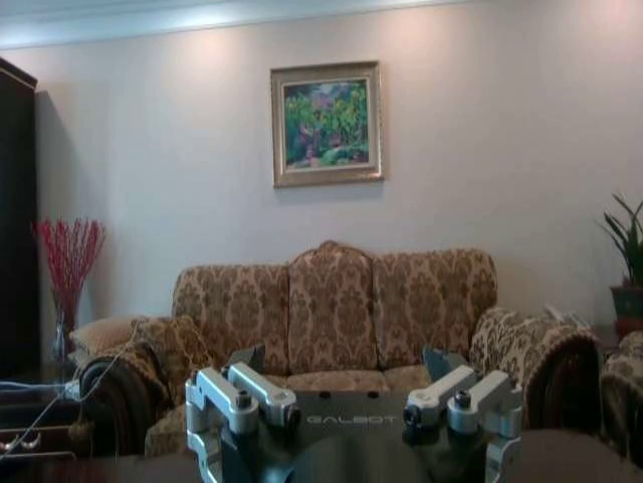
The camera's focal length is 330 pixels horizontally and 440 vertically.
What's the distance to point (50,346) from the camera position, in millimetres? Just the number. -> 2381
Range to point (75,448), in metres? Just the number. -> 1.50
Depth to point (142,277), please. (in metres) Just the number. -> 2.34
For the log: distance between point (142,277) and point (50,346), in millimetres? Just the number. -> 802
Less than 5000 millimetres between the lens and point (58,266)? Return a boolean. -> True
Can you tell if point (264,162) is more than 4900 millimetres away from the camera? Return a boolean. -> False
